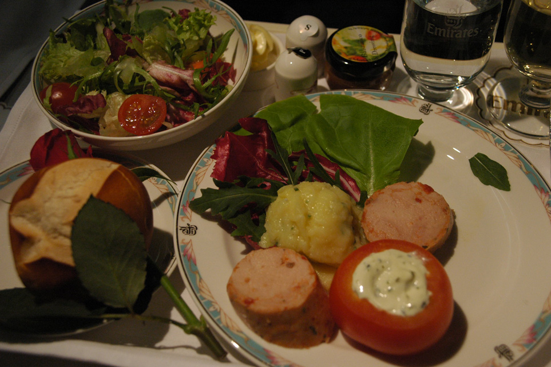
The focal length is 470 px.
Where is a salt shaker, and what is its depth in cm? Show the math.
Position in the image: (308, 38)
Edges: (296, 18), (322, 74)
Span in the image = sqrt((322 - 296)^2 + (74 - 18)^2) = 62 px
True span: about 4.4 cm
Distance = focal length * true span / span in the image = 470 * 4.4 / 62 = 33.4 cm
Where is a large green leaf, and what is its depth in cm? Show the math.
Position in the image: (346, 135)
Edges: (261, 110), (404, 154)
Span in the image = sqrt((404 - 261)^2 + (154 - 110)^2) = 150 px
True span: about 8.7 cm
Distance = focal length * true span / span in the image = 470 * 8.7 / 150 = 27.3 cm
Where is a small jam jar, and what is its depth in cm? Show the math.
Position in the image: (360, 58)
Edges: (325, 63), (397, 54)
Span in the image = sqrt((397 - 325)^2 + (63 - 54)^2) = 73 px
True span: about 4.8 cm
Distance = focal length * true span / span in the image = 470 * 4.8 / 73 = 30.9 cm
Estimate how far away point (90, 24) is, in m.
0.337
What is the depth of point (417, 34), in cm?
28.9
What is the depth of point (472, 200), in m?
0.250
